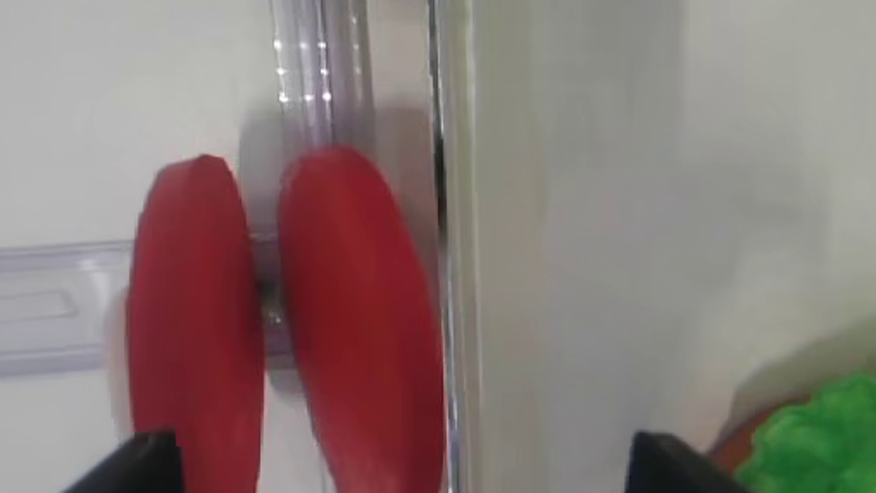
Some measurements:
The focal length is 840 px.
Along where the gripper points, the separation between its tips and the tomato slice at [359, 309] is 3 centimetres.
